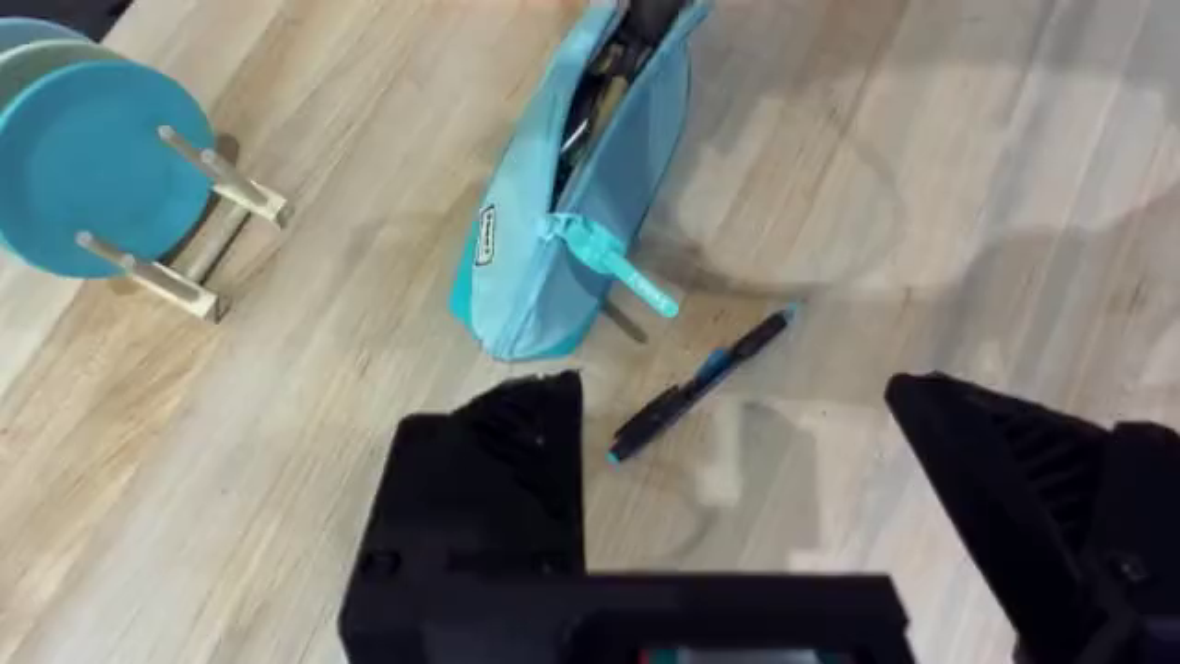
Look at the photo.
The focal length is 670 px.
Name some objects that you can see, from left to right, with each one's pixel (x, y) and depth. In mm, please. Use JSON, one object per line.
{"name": "blue plate", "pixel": [82, 148], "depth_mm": 322}
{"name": "light blue pencil case", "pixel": [537, 272], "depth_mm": 306}
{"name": "black pen", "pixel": [644, 426], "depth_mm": 376}

